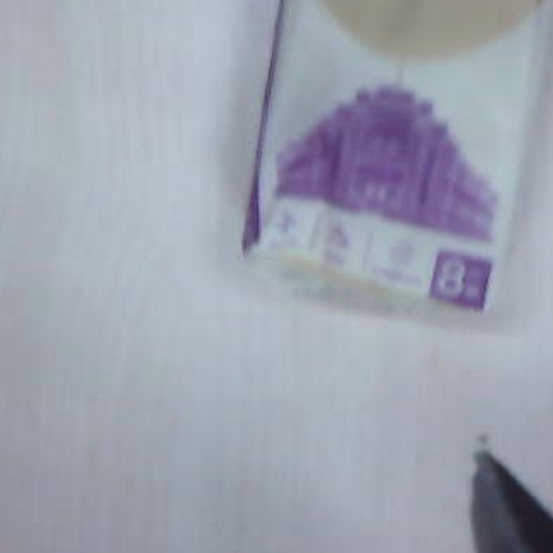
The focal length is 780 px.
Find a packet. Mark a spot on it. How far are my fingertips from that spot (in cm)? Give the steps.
Where the fingertips would meet: at (188, 479), depth ≈ 9.5 cm
Packet: at (409, 42), depth ≈ 15.3 cm
Forward = object depth - fingertip depth = 15.3 - 9.5 = 5.8 cm
Right of the fingertips ≈ 3.7 cm
Down from the fingertips ≈ -6.2 cm
Straight-line distance = sqrt(forward^2 + right^2 + down^2) = sqrt(5.8^2 + 3.7^2 + (-6.2)^2) = 9.3 cm
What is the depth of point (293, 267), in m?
0.161
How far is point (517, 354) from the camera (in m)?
0.172
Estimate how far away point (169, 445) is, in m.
0.194
